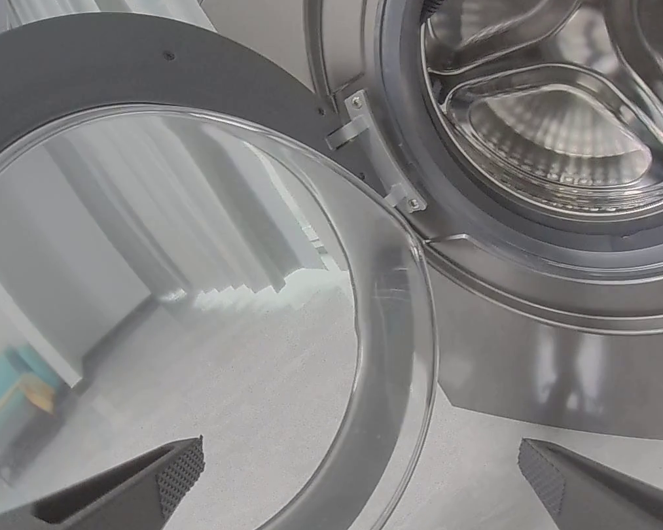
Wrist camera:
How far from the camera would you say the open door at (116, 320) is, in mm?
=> 2784 mm
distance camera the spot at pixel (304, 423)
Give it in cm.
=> 76.8 cm
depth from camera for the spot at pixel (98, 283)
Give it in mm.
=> 2738 mm
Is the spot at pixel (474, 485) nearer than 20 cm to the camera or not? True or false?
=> false
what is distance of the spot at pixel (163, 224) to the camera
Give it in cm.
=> 168.2 cm
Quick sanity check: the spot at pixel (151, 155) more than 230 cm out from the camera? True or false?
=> false
